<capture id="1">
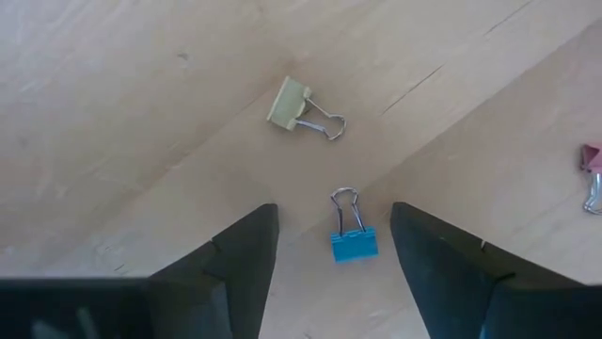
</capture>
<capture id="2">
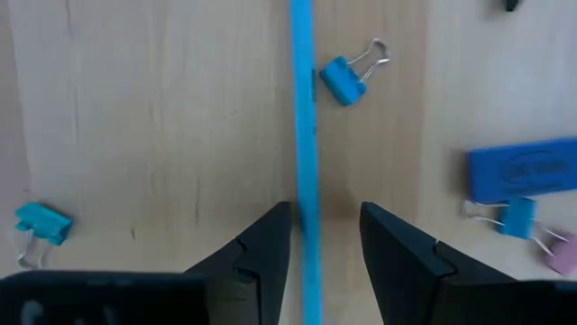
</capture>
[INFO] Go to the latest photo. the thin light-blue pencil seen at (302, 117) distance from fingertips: 1.5 inches
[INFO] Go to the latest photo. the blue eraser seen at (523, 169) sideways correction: 2.9 inches right
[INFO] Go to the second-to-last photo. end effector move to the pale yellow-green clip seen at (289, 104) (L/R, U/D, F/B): 0.6 inches left, then 1.7 inches up, then 0.3 inches back
